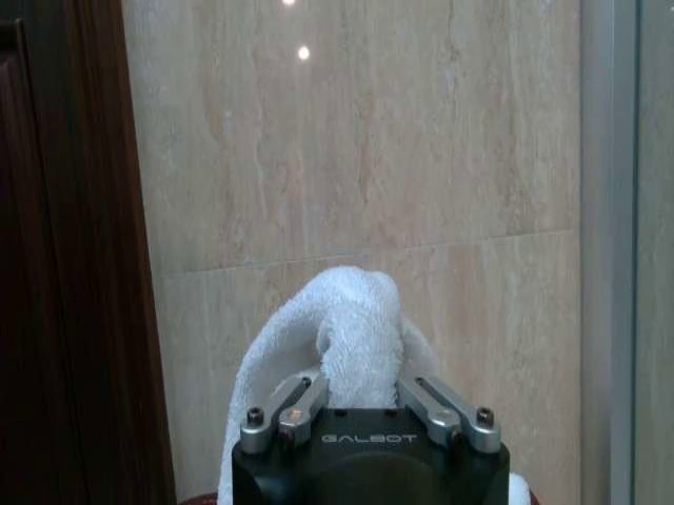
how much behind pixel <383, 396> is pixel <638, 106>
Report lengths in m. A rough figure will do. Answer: 0.20
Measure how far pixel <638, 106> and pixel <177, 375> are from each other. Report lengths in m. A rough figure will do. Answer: 0.56
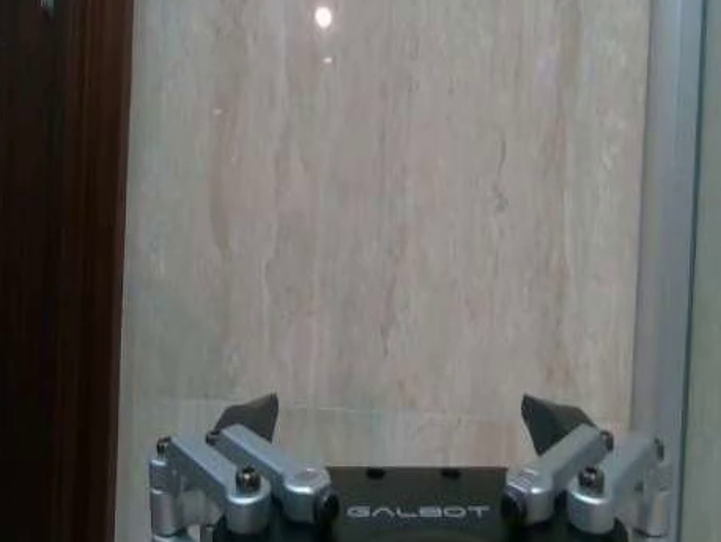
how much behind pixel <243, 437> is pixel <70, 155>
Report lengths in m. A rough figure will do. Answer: 0.31
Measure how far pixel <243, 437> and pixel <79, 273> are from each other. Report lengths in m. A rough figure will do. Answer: 0.38
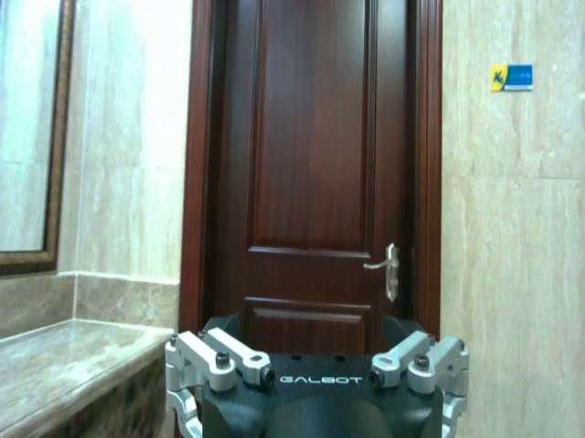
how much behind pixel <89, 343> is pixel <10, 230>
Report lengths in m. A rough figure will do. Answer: 0.21
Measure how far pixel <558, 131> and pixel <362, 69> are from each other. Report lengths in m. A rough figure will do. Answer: 0.63
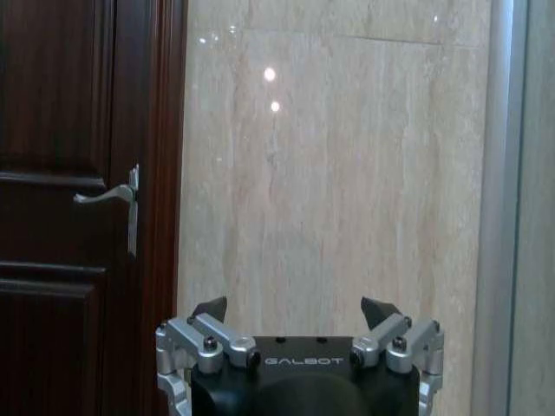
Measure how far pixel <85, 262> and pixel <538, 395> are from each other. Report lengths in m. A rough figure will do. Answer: 0.87
